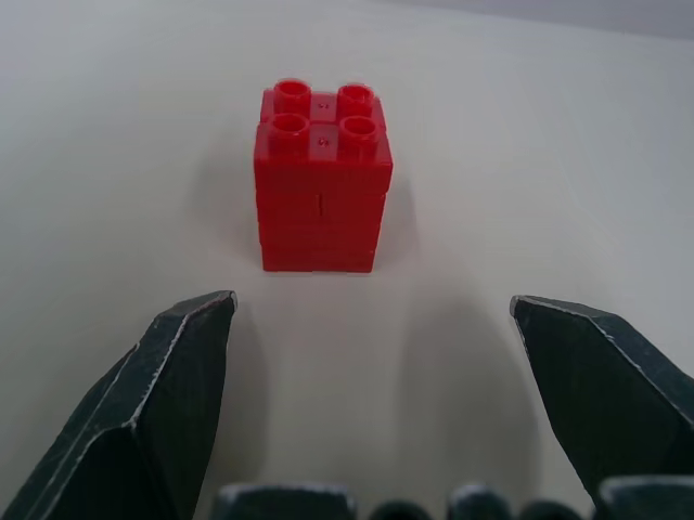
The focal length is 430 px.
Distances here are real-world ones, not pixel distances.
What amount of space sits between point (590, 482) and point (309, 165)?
8.1cm

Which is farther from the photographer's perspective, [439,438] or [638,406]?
[439,438]

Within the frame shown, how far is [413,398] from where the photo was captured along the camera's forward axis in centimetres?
9.9

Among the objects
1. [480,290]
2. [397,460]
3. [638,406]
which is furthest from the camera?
[480,290]

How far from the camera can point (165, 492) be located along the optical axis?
0.06m

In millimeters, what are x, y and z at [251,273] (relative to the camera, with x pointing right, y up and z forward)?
(-26, -4, 119)

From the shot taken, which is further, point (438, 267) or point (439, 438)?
point (438, 267)

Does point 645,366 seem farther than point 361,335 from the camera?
No

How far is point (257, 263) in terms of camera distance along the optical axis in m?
0.12

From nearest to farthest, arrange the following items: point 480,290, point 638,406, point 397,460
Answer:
1. point 638,406
2. point 397,460
3. point 480,290

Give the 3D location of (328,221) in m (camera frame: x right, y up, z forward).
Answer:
(-0.004, 0.010, 0.108)

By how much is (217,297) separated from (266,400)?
0.087ft

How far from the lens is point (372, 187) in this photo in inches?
4.06

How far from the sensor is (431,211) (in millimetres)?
140

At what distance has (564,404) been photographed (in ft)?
0.26

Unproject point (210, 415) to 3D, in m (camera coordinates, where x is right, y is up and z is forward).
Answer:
(-0.024, -0.028, 0.077)

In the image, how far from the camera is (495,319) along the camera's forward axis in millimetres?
115

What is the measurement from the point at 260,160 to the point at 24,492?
70 millimetres

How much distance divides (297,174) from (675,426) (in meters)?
0.08

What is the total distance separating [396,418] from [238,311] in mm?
47

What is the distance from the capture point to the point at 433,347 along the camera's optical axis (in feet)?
0.35

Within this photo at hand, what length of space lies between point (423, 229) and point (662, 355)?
7.8cm

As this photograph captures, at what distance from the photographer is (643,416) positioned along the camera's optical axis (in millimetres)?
61
